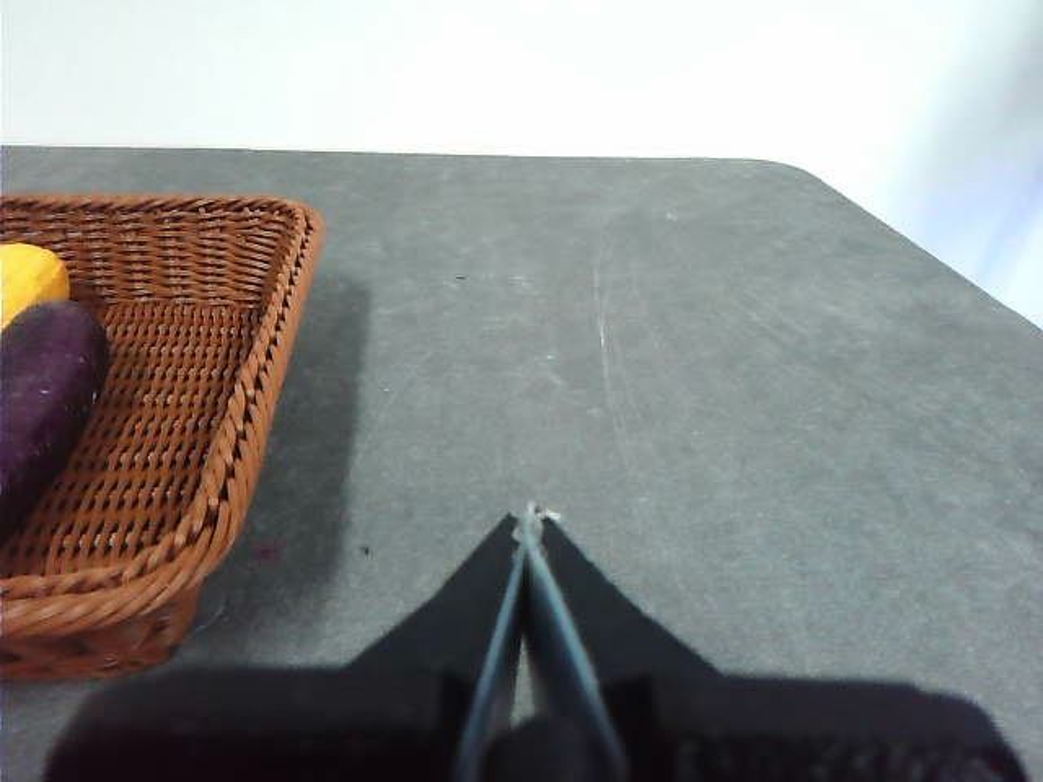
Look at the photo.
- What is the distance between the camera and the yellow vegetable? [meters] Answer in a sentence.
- From where the picture was taken, the yellow vegetable is about 0.343 m away.
